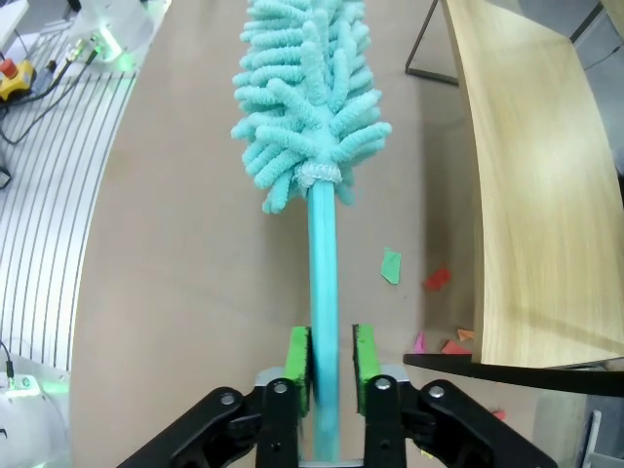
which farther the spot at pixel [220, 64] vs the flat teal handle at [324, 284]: spot at pixel [220, 64]
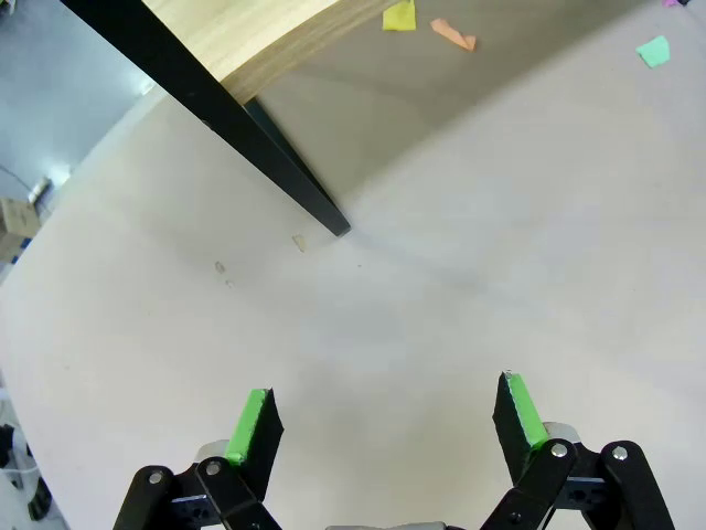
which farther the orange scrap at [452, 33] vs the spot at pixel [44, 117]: spot at pixel [44, 117]
